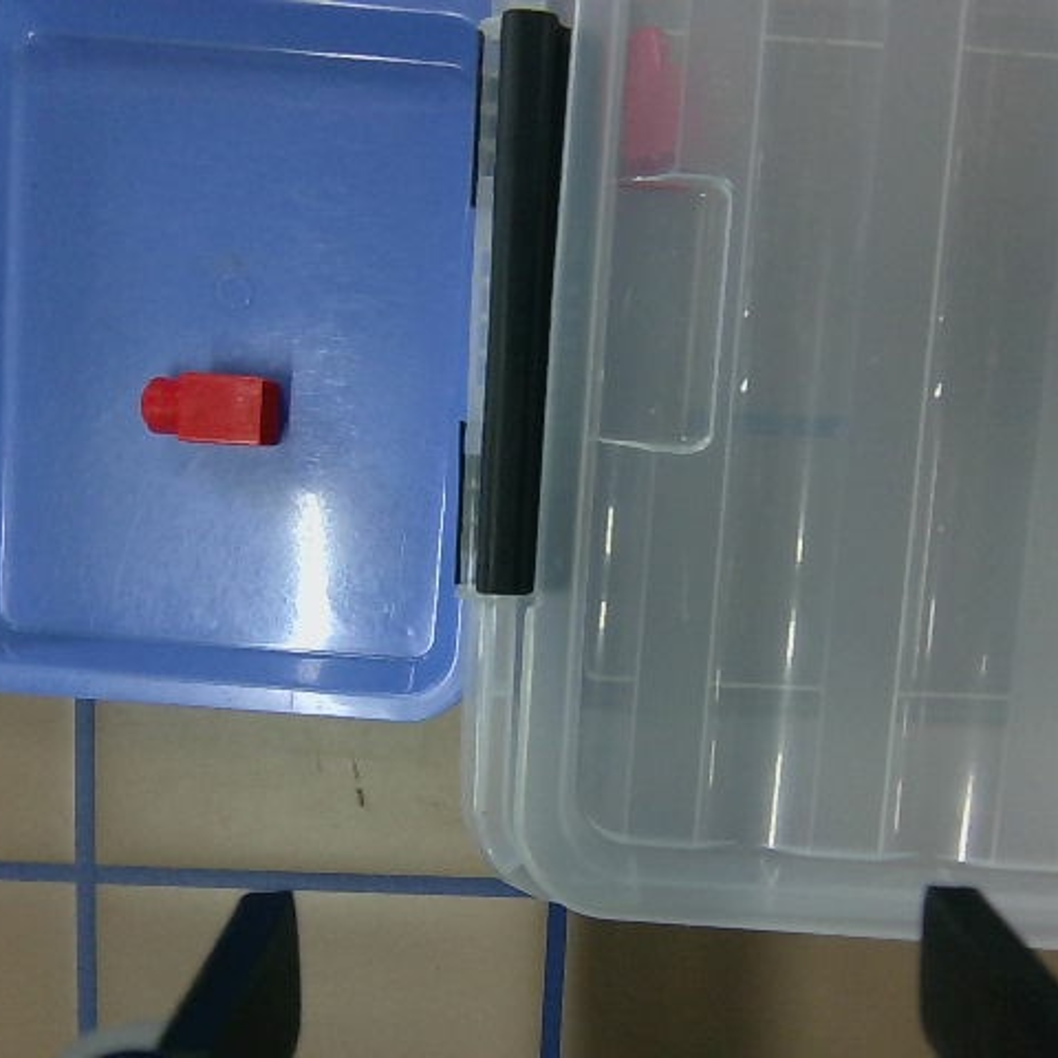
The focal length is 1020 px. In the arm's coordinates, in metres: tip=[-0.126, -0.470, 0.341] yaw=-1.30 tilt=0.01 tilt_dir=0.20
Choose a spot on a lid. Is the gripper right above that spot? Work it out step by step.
Lid: at (175, 188)
Going straight down, the gripper lands at: (574, 659)
Offset right in the picture ≈ -0.182 m
Offset up in the picture ≈ 0.191 m
Picture right, in the arm's axes = (cos(yaw), sin(yaw)) = (cos(-1.30), sin(-1.30)) = (0.267, -0.964)
Picture up, in the arm's axes = (-sin(yaw), cos(yaw)) = (0.964, 0.267)
Move = offset right · picture right + offset up · picture up = -0.182 · (0.267, -0.964) + 0.191 · (0.964, 0.267) = (0.136, 0.226) m
Goal = tip + move = (-0.126, -0.470) + (0.136, 0.226) = (0.010, -0.244) m
Distance to move = √(0.136² + 0.226²) = 0.264 m
Lined up (within 0.02 m)? 0.264 ≥ 0.02, so no
